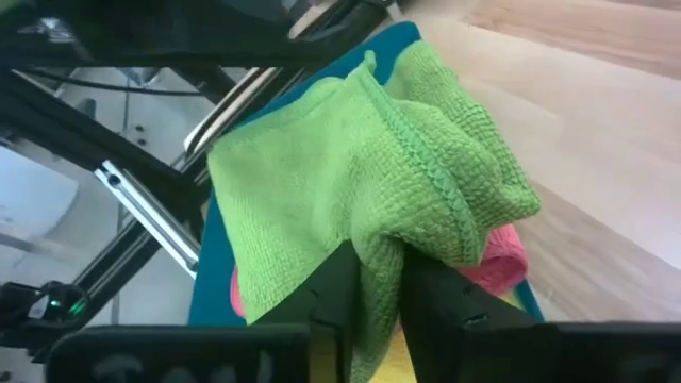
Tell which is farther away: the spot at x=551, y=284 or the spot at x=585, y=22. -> It's the spot at x=585, y=22.
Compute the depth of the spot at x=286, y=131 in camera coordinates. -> Maybe 154 millimetres.
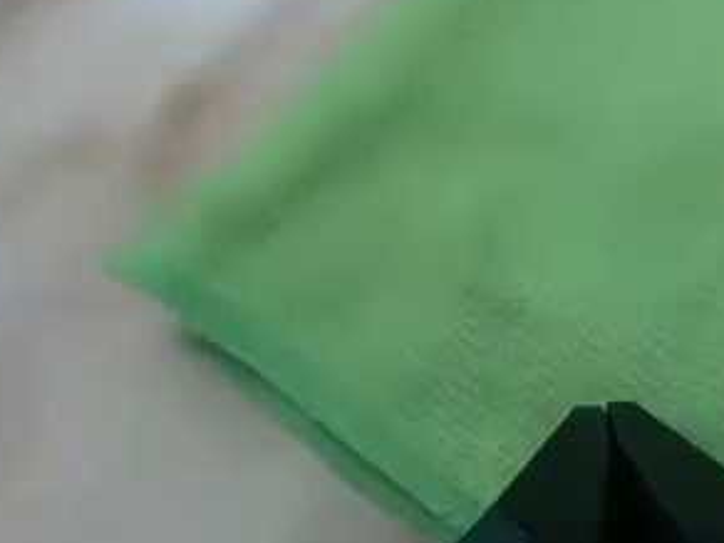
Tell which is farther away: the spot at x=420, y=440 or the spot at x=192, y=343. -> It's the spot at x=192, y=343.
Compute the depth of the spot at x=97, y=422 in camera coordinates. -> Maybe 154 millimetres.
